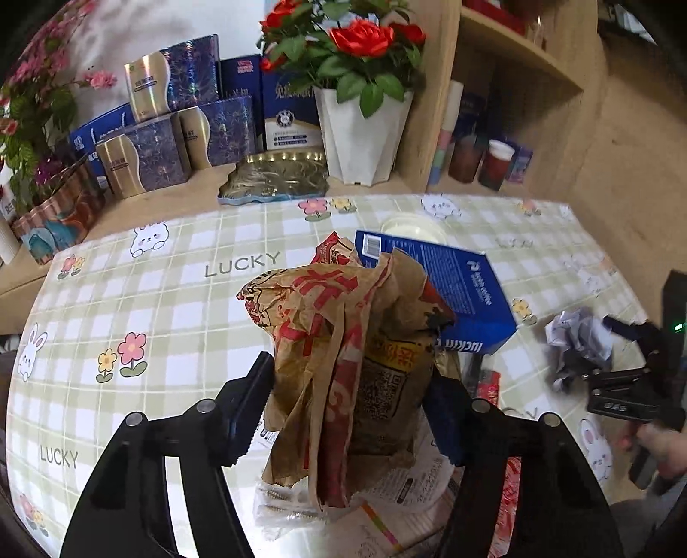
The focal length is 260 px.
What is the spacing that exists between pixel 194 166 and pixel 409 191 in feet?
1.64

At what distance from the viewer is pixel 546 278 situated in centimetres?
31.4

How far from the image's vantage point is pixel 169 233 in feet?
1.07

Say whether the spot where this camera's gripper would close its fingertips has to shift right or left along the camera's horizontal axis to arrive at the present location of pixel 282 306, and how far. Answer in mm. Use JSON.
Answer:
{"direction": "left", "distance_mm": 25}

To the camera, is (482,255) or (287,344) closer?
(287,344)

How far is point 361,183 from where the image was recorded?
0.48m

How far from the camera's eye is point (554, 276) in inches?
12.58

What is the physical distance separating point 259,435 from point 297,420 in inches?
4.70

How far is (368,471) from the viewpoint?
92 millimetres

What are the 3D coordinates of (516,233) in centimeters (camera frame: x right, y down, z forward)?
(30.6, -9.1, 38.3)

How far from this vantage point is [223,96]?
0.43m

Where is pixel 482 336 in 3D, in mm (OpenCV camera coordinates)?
(113, 41, 187)

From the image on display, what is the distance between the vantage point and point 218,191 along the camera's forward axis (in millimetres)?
460

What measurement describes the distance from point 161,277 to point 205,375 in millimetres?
153

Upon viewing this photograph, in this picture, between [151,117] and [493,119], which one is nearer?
[151,117]

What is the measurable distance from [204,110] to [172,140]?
0.09 m

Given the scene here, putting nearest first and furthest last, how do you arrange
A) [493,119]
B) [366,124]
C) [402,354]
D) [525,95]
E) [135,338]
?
[402,354] → [135,338] → [366,124] → [525,95] → [493,119]

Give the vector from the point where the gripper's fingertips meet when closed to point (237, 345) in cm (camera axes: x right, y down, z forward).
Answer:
(-9.6, 2.0, 9.6)

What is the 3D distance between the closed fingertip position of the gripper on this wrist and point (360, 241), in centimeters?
15.2

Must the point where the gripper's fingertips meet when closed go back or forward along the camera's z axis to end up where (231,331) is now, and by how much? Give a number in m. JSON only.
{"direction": "forward", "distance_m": 0.105}

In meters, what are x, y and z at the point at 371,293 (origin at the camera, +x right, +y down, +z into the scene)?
(0.010, 0.003, 0.093)

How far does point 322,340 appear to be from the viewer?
0.316 ft

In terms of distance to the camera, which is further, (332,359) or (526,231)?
(526,231)

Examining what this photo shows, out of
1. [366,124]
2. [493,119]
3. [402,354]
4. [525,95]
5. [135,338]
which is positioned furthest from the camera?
[493,119]

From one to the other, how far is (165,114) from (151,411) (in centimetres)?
56.1

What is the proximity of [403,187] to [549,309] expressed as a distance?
1.141ft

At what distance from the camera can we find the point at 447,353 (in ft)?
0.63
